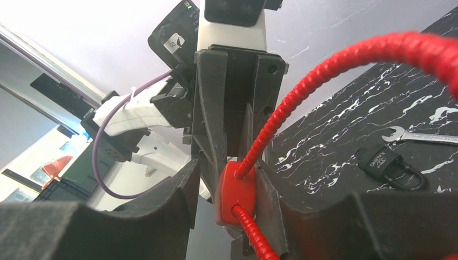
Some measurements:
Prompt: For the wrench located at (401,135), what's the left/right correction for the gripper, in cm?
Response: 31.9 right

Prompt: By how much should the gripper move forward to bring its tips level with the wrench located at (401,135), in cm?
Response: 18.2

